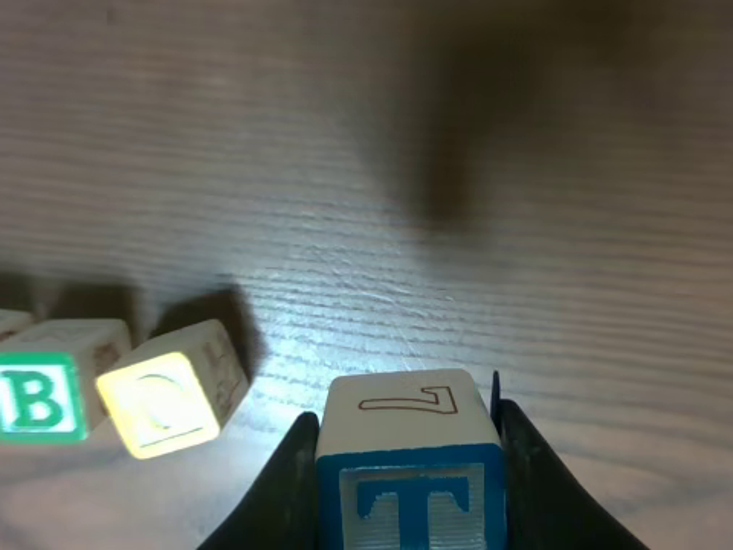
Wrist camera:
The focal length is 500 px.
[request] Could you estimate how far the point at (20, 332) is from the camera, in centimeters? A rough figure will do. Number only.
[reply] 17
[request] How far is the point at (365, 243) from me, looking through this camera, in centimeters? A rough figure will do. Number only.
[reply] 17
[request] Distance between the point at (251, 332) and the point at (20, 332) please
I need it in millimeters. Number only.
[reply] 77
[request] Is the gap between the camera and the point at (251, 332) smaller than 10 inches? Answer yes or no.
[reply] yes
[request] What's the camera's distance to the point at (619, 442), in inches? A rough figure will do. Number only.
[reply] 7
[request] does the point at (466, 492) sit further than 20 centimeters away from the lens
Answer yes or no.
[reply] no
